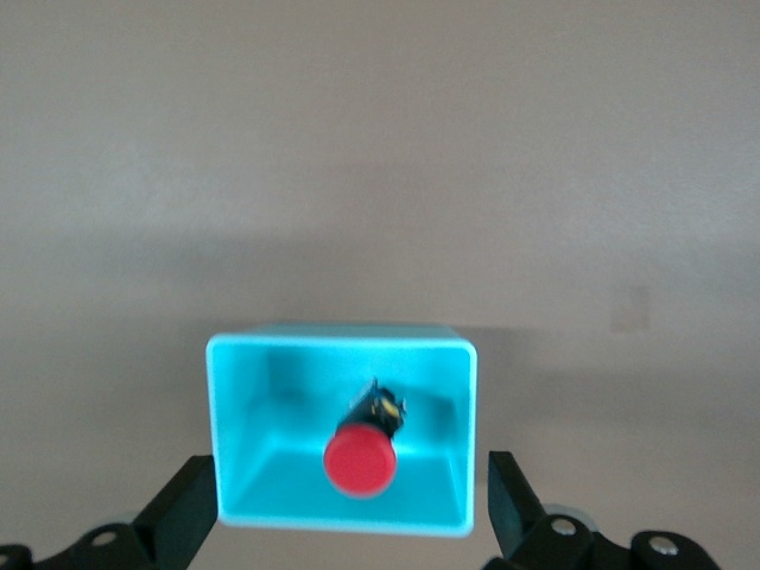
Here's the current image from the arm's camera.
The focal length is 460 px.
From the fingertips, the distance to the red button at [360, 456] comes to 8 centimetres.
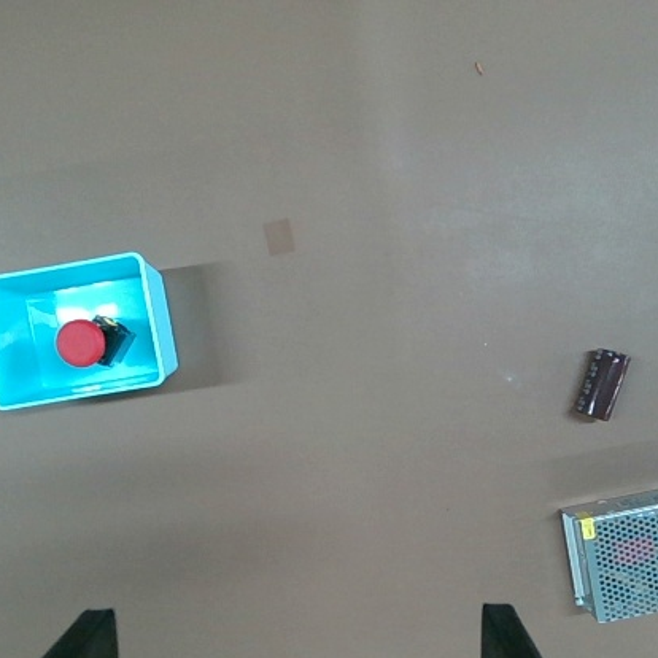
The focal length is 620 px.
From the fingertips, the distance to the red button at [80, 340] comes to 39 centimetres.
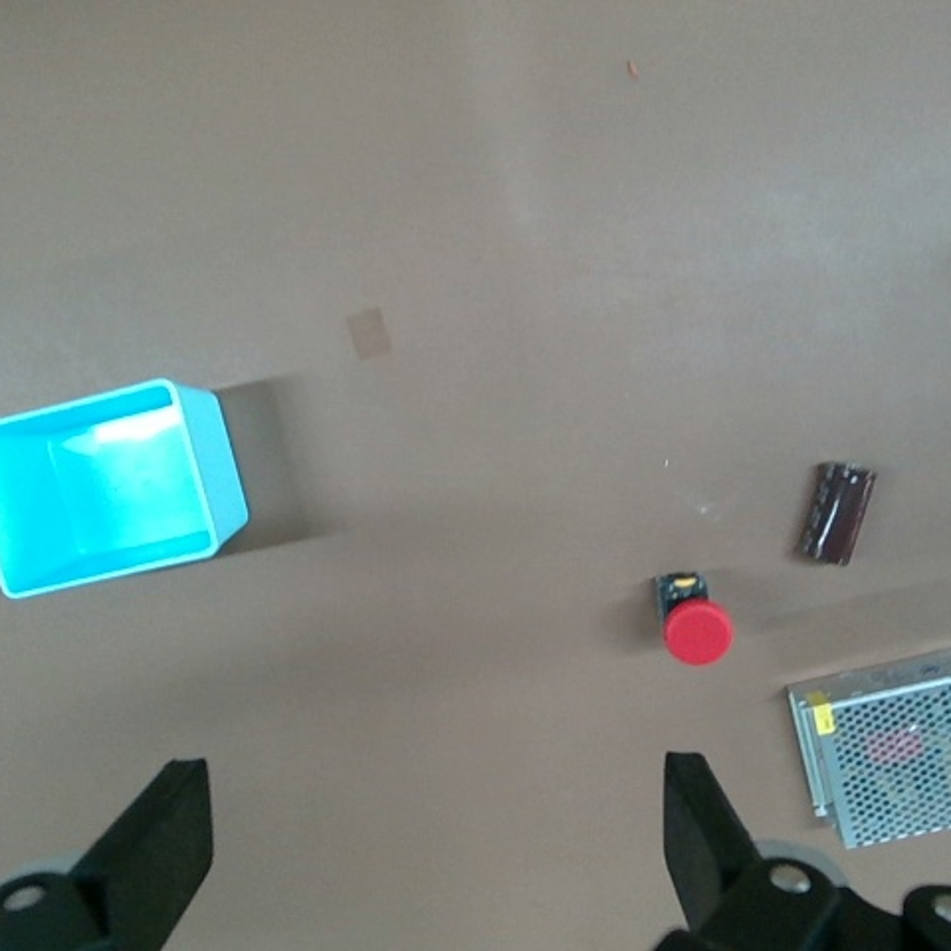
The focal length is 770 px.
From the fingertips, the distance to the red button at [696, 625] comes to 30 centimetres.
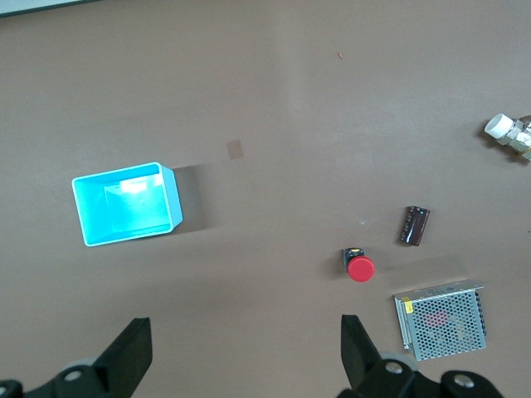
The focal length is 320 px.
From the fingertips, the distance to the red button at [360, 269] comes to 34 centimetres.
